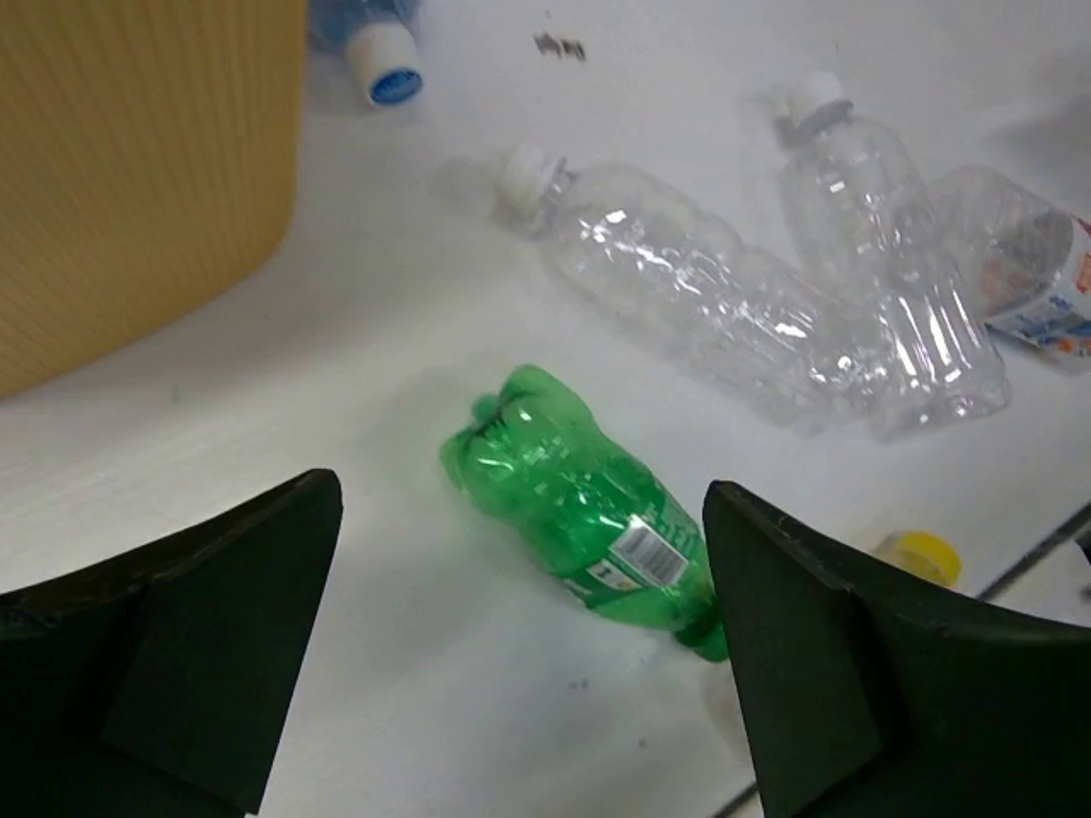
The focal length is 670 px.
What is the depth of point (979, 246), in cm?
40.4
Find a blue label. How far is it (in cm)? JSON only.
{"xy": [392, 89], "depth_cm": 30.7}
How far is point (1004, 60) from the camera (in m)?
0.501
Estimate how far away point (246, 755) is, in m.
0.106
